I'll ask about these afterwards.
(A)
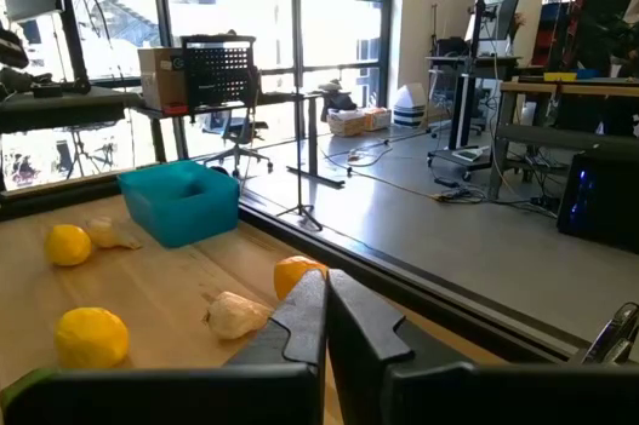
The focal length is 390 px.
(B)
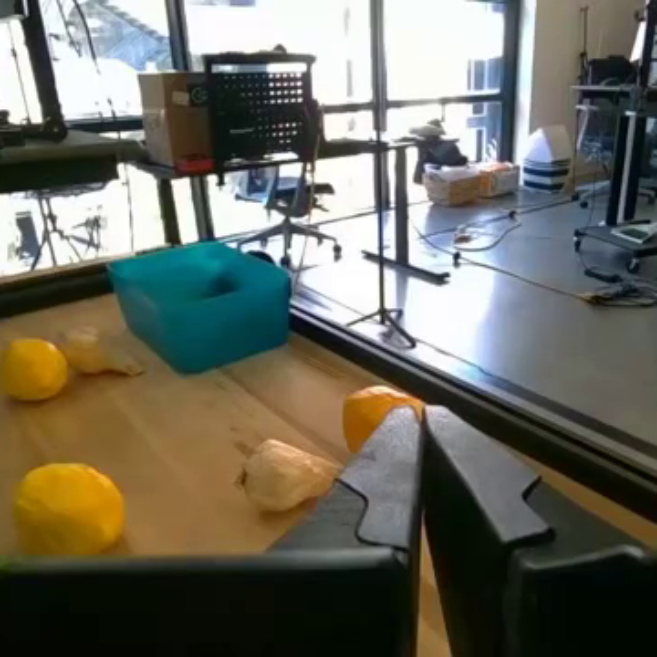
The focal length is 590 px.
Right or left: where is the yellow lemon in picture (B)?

left

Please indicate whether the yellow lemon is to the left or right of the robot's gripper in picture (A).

left

